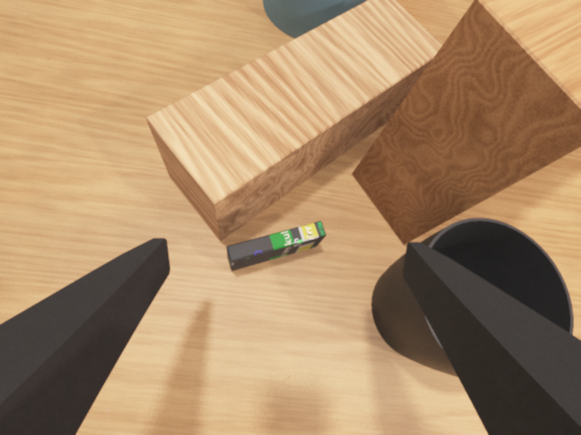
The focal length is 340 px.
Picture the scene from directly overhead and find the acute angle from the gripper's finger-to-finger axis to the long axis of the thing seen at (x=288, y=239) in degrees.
Approximately 19 deg.
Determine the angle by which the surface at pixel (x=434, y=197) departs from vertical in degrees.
Approximately 0 deg.
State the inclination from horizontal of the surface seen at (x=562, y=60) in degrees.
Approximately 0 deg.
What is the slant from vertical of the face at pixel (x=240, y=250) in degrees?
Approximately 90 deg.
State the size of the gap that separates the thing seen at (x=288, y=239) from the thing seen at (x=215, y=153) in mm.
Approximately 11 mm.
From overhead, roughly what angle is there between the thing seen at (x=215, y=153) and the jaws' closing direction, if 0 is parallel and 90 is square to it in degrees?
Approximately 41 deg.
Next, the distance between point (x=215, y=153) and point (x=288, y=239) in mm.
Approximately 64 mm.
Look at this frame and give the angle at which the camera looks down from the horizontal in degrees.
Approximately 69 deg.
